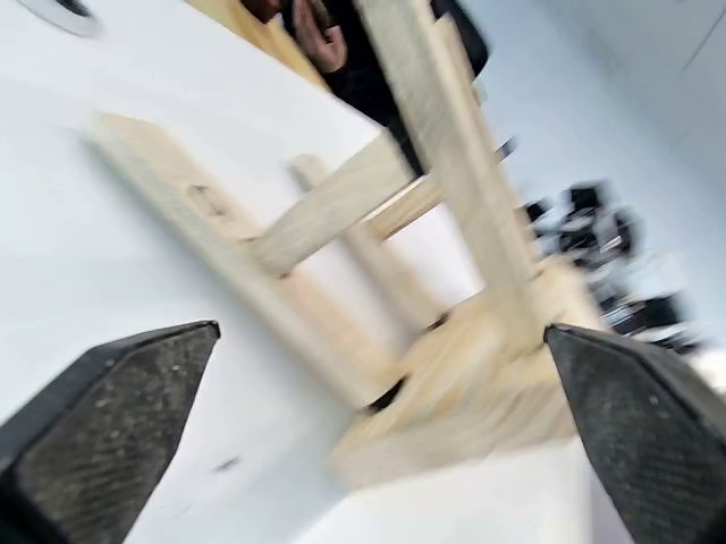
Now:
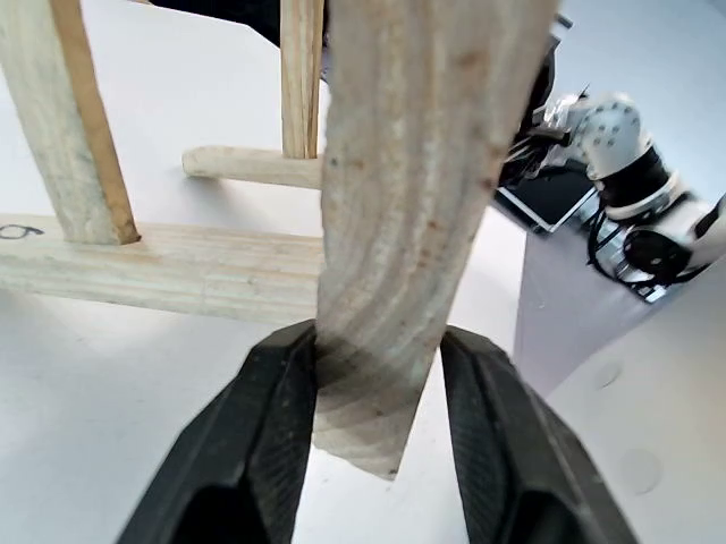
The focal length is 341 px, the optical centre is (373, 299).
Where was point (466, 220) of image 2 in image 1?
moved
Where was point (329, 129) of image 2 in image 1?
moved
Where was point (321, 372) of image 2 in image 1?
moved
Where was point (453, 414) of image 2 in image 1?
on the gripper
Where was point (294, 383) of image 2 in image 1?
on the gripper
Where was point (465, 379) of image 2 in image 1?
on the gripper
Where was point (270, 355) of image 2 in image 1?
on the gripper
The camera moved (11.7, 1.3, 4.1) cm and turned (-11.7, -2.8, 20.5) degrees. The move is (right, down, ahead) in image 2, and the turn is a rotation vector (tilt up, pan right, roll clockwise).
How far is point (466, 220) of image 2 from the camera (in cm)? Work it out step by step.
Same point in image 1: it moved, so can't triangulate
Depth by eye: about 6.5 cm
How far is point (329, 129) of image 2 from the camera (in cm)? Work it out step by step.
Same point in image 1: it moved, so can't triangulate
Depth by eye: about 6.3 cm
